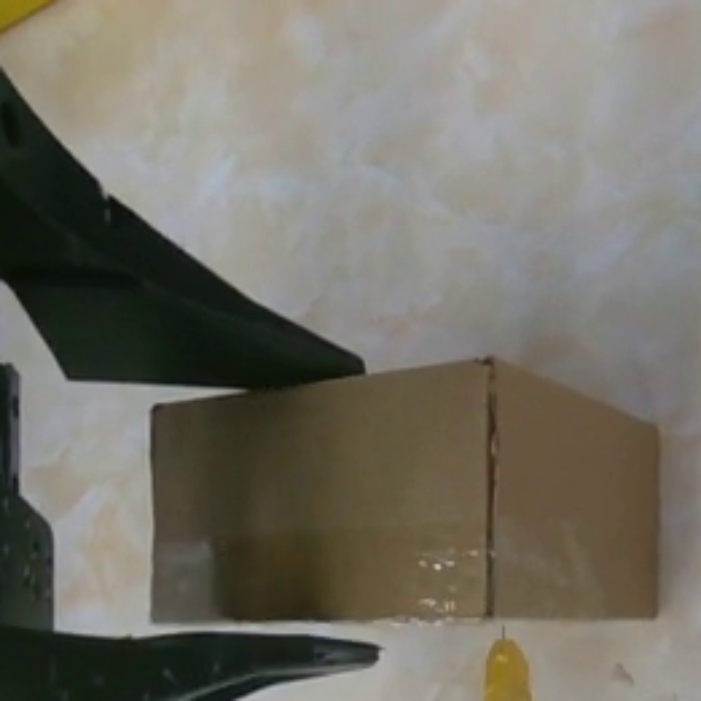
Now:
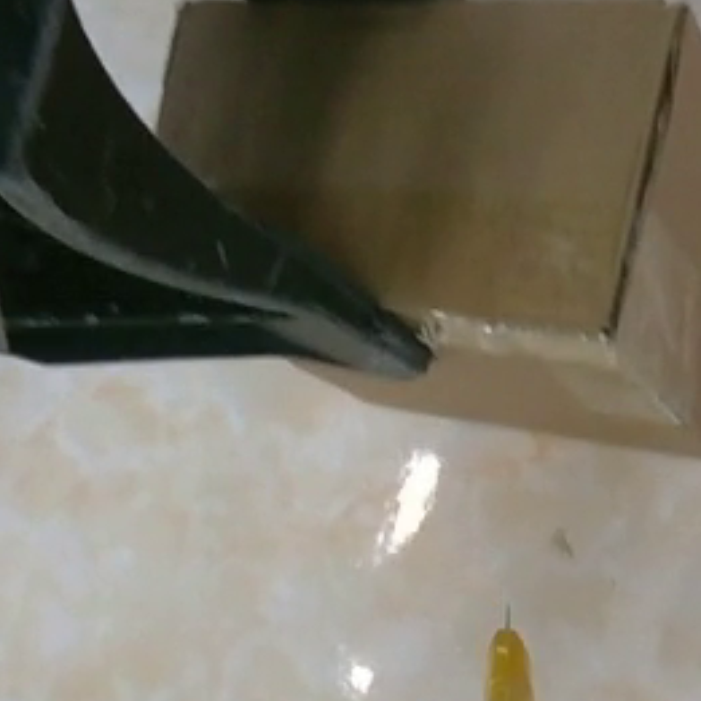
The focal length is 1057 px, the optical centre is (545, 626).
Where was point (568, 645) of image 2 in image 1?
out of view
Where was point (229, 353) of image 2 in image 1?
moved
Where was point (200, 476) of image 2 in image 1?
[314, 699]
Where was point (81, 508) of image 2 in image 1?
out of view
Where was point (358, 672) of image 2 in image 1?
out of view
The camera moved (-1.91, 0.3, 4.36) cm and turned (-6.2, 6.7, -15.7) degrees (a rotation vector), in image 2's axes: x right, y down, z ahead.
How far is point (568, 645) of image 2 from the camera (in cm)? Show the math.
Same point in image 1: out of view, so can't triangulate
Depth by eye ≈ 29.1 cm
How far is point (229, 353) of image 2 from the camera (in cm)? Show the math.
Same point in image 1: it moved, so can't triangulate
Depth by eye ≈ 20.7 cm
